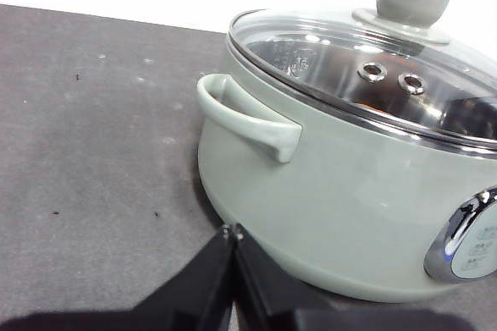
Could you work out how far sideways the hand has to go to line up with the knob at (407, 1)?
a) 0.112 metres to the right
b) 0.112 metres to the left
a
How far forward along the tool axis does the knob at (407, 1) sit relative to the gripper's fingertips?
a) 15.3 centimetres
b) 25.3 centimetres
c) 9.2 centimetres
a
